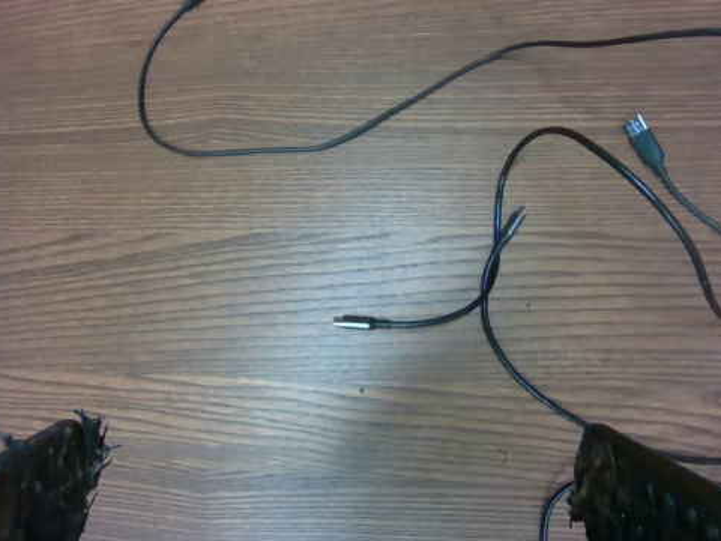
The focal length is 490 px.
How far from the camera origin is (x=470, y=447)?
375 mm

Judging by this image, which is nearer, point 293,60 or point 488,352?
point 488,352

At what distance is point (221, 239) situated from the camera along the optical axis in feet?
1.336

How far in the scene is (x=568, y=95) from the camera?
1.311 feet

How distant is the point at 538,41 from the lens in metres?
0.405

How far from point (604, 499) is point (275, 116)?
15.30 inches

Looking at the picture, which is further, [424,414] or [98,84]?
[98,84]

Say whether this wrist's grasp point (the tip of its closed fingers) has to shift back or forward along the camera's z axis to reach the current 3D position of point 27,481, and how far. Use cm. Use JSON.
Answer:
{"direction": "back", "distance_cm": 2.3}

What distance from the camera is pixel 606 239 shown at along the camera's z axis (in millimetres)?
385

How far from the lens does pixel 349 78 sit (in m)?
0.415

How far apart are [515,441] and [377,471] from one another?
0.108 metres

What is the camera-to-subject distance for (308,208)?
0.405 meters

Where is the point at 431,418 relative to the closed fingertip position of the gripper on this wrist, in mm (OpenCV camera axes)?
(59, 80, 284)

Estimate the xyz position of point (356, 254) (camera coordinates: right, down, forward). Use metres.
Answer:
(-0.003, -0.013, 0.397)

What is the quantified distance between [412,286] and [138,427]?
9.96 inches

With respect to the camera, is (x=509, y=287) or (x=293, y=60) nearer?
(x=509, y=287)

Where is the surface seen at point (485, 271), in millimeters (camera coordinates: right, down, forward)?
(98, 1, 387)

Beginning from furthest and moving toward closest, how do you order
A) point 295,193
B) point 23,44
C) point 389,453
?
point 23,44 → point 295,193 → point 389,453

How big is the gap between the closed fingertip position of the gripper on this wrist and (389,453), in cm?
30.4

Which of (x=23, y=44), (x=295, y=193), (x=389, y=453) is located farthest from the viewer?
(x=23, y=44)

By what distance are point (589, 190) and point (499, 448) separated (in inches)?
8.39

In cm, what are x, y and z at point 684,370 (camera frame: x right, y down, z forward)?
(24.1, 7.5, 37.1)

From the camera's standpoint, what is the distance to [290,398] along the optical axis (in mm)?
388

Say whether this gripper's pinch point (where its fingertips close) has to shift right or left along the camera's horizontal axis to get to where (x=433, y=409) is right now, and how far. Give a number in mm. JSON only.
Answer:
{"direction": "right", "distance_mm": 60}

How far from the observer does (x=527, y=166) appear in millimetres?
395

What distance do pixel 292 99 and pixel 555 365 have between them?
0.305 meters

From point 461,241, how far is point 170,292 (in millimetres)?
245
